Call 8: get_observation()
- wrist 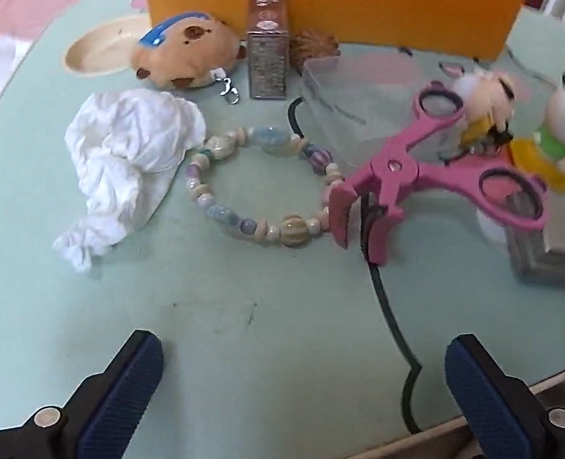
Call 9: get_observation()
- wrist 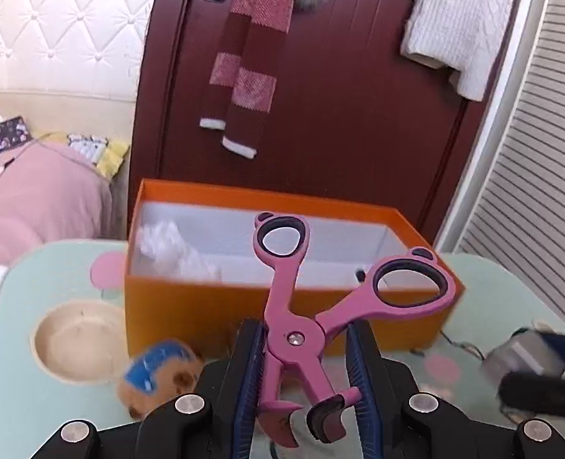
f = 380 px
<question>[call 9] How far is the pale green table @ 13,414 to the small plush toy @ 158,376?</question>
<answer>9.7 centimeters</answer>
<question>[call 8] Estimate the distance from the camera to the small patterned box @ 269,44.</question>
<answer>15.8 centimeters</answer>
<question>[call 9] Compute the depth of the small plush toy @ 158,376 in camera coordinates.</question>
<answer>18.4 centimeters</answer>
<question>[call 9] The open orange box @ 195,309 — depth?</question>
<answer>21.3 centimeters</answer>
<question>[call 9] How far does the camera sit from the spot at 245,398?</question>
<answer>8.2 centimeters</answer>
